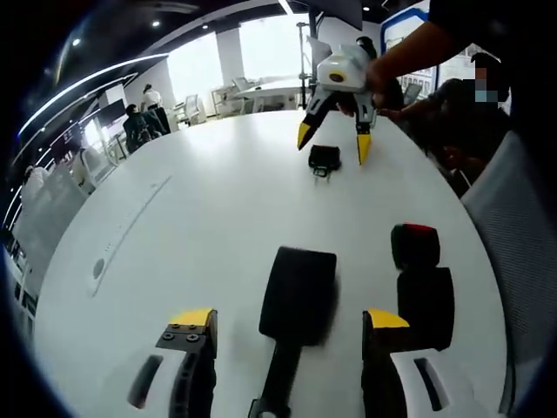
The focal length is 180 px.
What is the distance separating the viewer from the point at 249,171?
0.295 meters

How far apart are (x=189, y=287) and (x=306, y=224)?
14.4 centimetres

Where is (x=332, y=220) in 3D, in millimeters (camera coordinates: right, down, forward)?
(51, -2, 203)

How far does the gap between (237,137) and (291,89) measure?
5.190 ft

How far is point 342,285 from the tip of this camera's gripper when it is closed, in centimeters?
5.7

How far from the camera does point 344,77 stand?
0.202 meters

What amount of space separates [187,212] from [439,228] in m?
0.347

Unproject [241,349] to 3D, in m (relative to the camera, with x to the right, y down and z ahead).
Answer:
(-0.036, 0.101, 0.119)

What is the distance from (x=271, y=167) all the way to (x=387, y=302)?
25.6 cm

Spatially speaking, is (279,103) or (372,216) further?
(279,103)

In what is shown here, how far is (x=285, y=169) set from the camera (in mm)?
289

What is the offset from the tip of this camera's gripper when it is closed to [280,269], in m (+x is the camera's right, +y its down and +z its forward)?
(-0.008, -0.024, 0.019)

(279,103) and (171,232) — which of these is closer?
(171,232)

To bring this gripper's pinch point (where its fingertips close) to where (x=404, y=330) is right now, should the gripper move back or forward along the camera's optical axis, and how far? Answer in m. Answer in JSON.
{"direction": "back", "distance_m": 0.047}

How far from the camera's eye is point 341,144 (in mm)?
342

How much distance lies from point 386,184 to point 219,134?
1.550ft

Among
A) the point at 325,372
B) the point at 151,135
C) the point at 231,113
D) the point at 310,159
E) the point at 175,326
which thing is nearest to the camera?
the point at 175,326

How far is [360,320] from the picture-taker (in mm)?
127

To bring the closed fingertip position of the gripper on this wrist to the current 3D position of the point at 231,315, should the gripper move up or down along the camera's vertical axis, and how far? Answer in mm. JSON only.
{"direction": "down", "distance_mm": 22}

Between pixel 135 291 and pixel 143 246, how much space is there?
0.073 m

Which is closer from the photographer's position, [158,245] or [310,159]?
[158,245]

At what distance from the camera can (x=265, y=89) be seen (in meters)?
1.594

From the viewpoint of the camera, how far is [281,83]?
2.013m

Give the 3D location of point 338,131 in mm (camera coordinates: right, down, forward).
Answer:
(126, -227, 403)

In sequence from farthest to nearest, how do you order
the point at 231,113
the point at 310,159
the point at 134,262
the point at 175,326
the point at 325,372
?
the point at 231,113 → the point at 310,159 → the point at 134,262 → the point at 325,372 → the point at 175,326

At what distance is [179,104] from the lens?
342.8 cm

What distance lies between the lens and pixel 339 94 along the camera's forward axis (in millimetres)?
255
